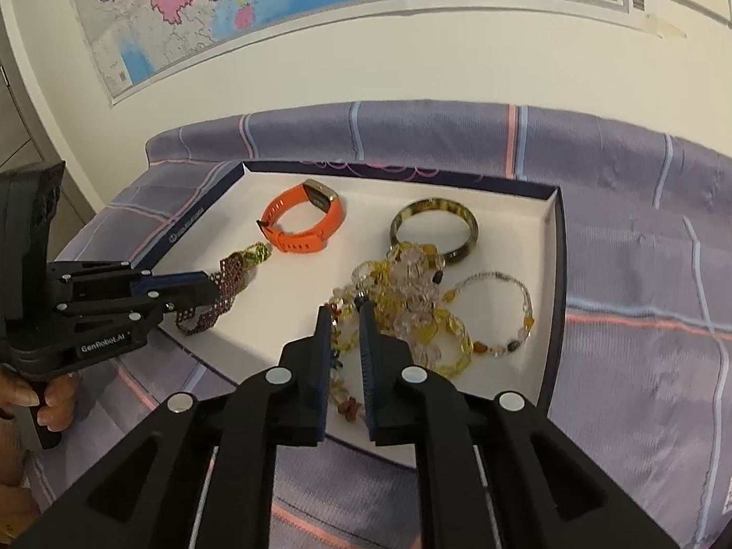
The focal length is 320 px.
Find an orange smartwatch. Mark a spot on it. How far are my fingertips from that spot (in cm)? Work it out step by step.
Where the fingertips would meet: pixel (345, 324), depth ≈ 12.9 cm
Orange smartwatch: pixel (310, 191), depth ≈ 25.9 cm
Forward = object depth - fingertip depth = 25.9 - 12.9 = 13.0 cm
Right of the fingertips ≈ -2.8 cm
Down from the fingertips ≈ -7.5 cm
Straight-line distance = √(forward² + right² + down²) = √(13.0² + (-2.8)² + (-7.5)²) = 15.3 cm
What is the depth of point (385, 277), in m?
0.181
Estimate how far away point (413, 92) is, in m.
0.294
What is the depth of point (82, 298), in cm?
16.2
